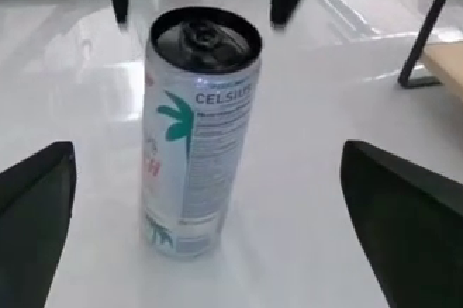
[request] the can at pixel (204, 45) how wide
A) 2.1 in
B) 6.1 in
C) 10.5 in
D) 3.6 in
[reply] A) 2.1 in
